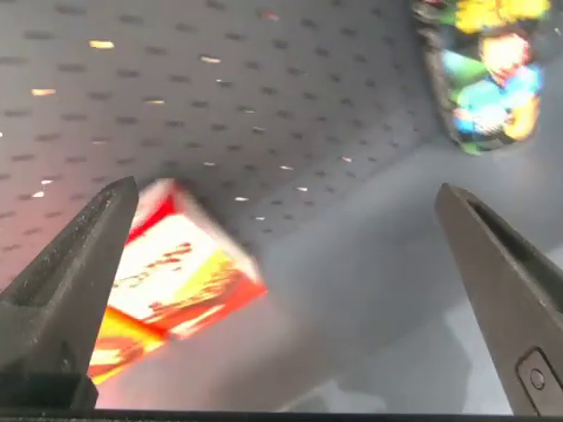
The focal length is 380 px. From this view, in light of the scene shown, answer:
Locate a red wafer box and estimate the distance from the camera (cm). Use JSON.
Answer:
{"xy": [173, 281], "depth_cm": 31.6}

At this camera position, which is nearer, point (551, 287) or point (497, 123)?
point (551, 287)

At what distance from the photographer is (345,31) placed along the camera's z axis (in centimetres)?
29.6

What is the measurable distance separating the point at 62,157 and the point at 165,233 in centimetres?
9.7

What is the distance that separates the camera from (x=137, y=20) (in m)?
0.241

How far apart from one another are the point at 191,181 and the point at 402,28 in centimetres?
21.0

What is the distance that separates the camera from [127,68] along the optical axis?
0.256 metres

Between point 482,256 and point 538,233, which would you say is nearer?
point 482,256

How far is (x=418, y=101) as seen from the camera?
35.7 centimetres

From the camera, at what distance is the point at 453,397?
0.832ft

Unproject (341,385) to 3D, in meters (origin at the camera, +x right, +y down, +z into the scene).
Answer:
(0.044, 0.129, 0.288)

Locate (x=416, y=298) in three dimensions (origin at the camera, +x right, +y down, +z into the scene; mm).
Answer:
(104, 67, 303)

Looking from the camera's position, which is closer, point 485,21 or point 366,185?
point 485,21

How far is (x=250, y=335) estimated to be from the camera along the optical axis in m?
0.346

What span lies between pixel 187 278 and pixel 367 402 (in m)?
0.167

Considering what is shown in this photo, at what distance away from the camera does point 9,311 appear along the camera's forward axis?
0.069 m

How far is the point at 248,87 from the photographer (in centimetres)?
29.6

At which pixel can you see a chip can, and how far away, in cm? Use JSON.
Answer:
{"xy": [479, 72], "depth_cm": 29.0}

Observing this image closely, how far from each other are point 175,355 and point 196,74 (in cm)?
26.1
